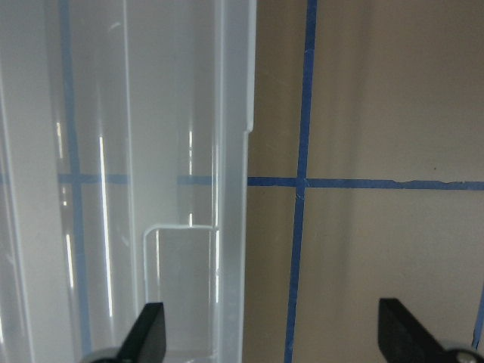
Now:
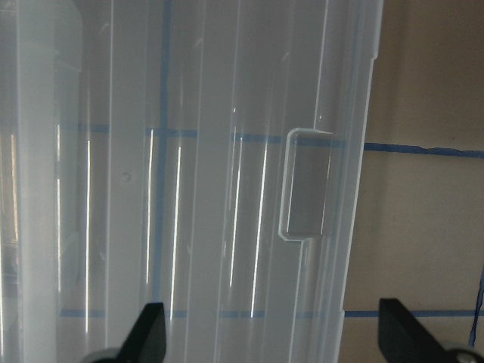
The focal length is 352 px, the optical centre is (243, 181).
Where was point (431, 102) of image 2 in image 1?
[405, 126]
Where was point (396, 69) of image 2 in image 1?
[359, 88]
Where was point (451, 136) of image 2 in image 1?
[432, 166]
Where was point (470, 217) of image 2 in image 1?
[460, 260]
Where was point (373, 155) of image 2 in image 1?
[334, 193]
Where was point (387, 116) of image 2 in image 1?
[349, 146]
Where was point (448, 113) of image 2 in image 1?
[428, 139]
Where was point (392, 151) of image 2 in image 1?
[358, 188]
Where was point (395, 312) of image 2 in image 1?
on the gripper
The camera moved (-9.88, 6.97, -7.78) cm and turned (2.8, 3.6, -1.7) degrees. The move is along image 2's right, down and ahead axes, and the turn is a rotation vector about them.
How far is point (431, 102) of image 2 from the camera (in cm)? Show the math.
In image 1: (405, 126)
Lens distortion: small
With the camera's turn undone = (405, 126) rotated by (-2.8, -3.6, 1.7) degrees = (379, 149)
Shift in x = 379 - 431 = -52 px
Pixels from centre = 379 - 243 = 136 px
Depth = (focal length · move right - pixels from centre · move ahead) / shift = (352 · (-9.88) - 136 · (-7.78)) / (-52) = (-3477.76 - (-1058.08)) / (-52) = -2419.68 / (-52) = 46.5 cm
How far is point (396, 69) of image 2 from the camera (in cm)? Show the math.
In image 1: (359, 88)
Lens distortion: small
With the camera's turn undone = (359, 88) rotated by (-2.8, -3.6, 1.7) degrees = (336, 111)
Shift in x = 336 - 396 = -60 px
Pixels from centre = 336 - 243 = 93 px
Depth = (focal length · move right - pixels from centre · move ahead) / shift = (352 · (-9.88) - 93 · (-7.78)) / (-60) = (-3477.76 - (-723.54)) / (-60) = -2754.22 / (-60) = 45.9 cm
